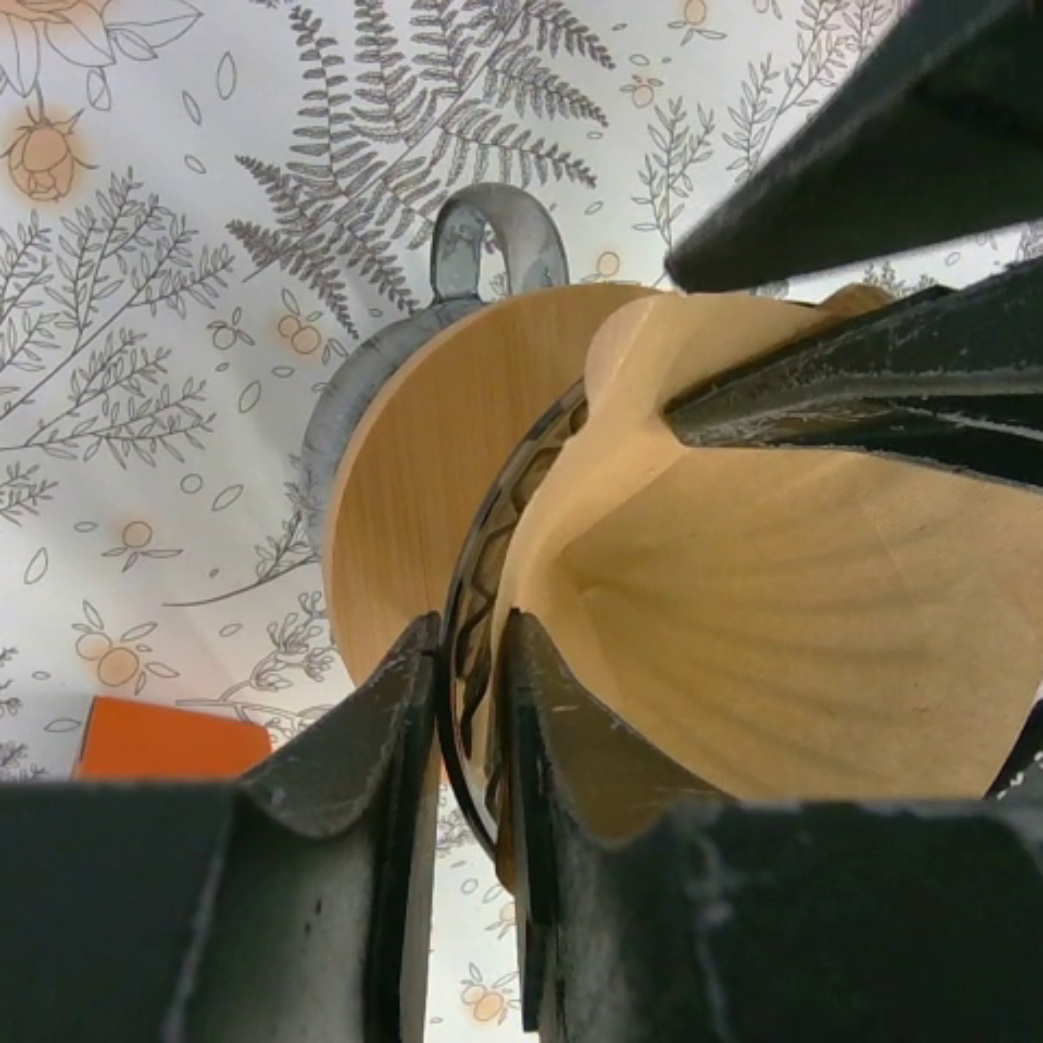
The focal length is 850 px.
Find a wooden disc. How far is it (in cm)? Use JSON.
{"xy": [440, 429], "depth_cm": 17.4}
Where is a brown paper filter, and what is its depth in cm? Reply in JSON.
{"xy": [815, 624], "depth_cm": 17.2}
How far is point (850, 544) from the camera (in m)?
0.166
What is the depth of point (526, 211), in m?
0.275
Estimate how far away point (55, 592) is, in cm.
25.3
